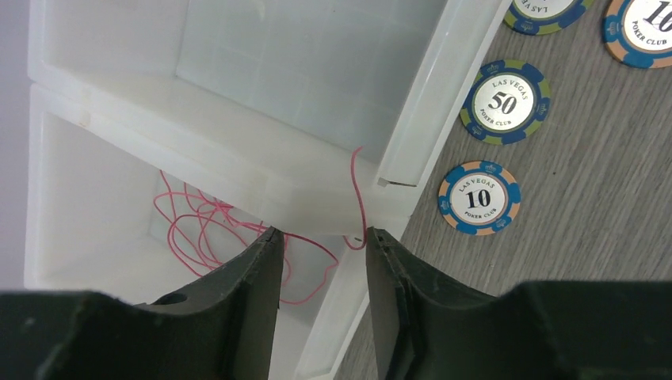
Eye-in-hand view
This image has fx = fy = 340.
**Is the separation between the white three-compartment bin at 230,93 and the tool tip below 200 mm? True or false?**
true

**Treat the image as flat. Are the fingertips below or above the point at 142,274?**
above

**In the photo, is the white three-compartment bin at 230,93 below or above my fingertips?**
above

